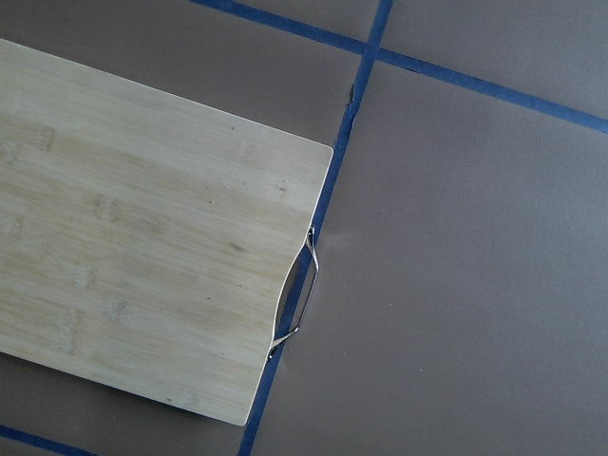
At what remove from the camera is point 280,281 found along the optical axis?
1.192ft

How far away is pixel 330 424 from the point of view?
384mm

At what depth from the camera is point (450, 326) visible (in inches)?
14.89

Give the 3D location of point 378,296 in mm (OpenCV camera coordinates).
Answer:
(63, 60, 376)

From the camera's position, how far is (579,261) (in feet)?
1.229

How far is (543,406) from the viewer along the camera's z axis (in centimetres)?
38.4

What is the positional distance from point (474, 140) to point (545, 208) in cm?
8.4

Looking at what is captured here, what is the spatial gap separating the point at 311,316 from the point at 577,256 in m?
0.233

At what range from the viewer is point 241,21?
358 millimetres

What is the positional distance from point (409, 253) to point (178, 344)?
20.9 centimetres

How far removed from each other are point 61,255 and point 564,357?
436 mm

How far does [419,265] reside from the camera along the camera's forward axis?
1.226 ft

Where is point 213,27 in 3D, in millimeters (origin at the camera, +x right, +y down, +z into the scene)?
(-75, -163, 359)

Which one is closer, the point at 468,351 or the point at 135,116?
the point at 135,116

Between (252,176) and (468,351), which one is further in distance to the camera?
(468,351)

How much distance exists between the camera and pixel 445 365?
381mm

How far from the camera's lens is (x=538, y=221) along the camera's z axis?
37.2 cm

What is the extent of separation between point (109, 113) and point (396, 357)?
31.4 cm

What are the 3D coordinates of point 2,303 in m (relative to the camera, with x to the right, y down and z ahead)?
(-0.253, 0.064, 0.366)

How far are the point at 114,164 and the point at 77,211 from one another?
0.049 metres
